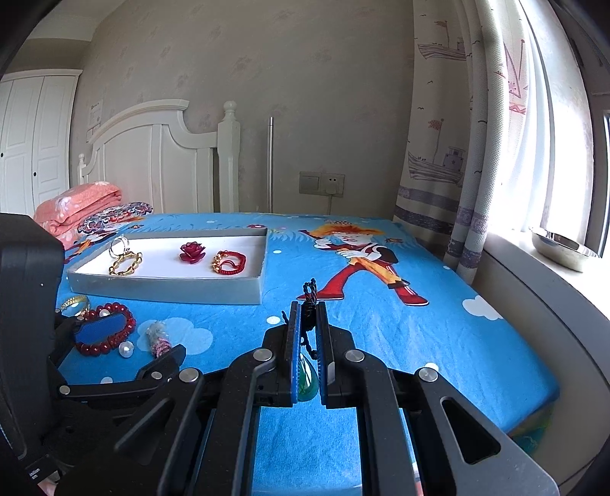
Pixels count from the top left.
> Is the spot at pixel (467, 144) out past 0.7 metres from the camera?
No.
> If I'm looking through this camera, how far away is the spot at pixel (240, 287)?
0.226 metres.
> what is distance of the spot at pixel (280, 150) to the camera
0.880 metres.
> Using depth, how far is the spot at pixel (467, 144) from the spot at pixel (489, 209)?
0.286 metres.
> Which has the larger depth value, the spot at pixel (324, 300) or the spot at pixel (299, 110)?
The spot at pixel (299, 110).
